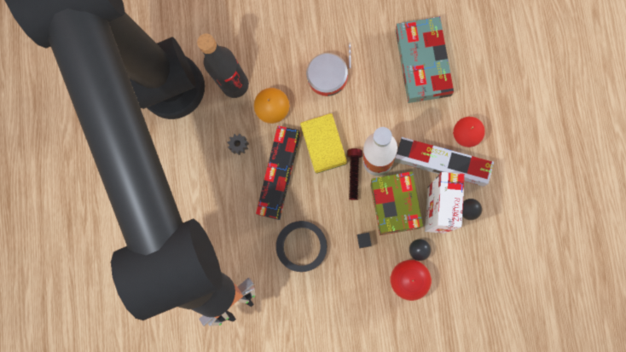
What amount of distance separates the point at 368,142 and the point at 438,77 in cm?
24.8

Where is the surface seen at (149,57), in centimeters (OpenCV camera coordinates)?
(-27.9, -20.3, 95.6)

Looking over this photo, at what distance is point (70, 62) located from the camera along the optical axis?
0.712 m

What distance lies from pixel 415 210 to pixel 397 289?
0.503 ft

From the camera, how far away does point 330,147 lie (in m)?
1.115

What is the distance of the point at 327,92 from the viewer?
1.141 m

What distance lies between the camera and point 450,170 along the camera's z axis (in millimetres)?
1087

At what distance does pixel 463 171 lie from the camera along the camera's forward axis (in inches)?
42.69

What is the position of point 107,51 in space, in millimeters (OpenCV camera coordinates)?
(-267, -162, 727)

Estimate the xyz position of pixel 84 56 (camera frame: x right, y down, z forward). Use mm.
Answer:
(-291, -152, 710)

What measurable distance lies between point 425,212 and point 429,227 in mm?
79

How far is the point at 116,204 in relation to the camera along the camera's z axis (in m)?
0.730

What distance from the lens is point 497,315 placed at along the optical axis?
42.28 inches

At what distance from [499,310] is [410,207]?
273 millimetres

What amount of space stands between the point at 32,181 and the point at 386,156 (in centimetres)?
76.4

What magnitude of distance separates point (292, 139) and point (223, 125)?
0.161 meters

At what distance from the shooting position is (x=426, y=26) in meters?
1.140

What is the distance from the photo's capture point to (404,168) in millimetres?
1134
